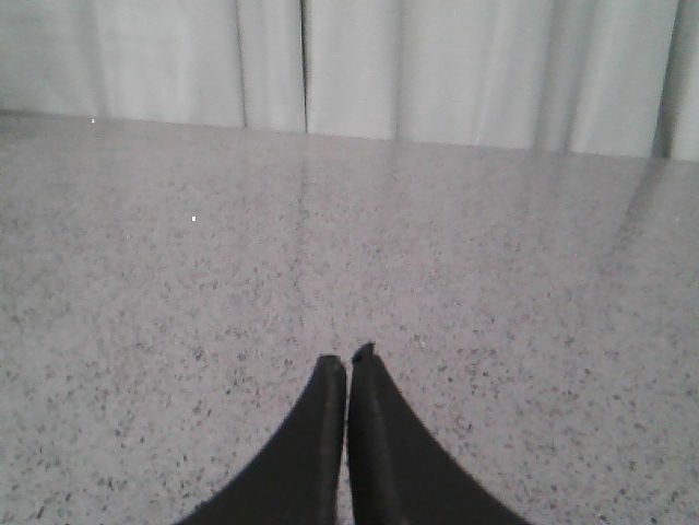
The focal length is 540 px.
Weighing pixel (307, 469) against pixel (425, 139) for camera distance, the nearer is pixel (307, 469).
Of pixel (628, 418) and pixel (523, 313), the more remote from the camera is pixel (523, 313).
By my estimate, pixel (154, 327) is 264 millimeters from the camera.
The estimated depth of pixel (664, 79) from the camera is 601 millimeters.
Taking depth into account, pixel (307, 469) and pixel (664, 79) are 669 millimeters apart.
Taking depth into account, pixel (523, 313) and pixel (425, 139) are 374 millimeters apart.
The camera is separated from pixel (78, 340) by 252 millimeters.
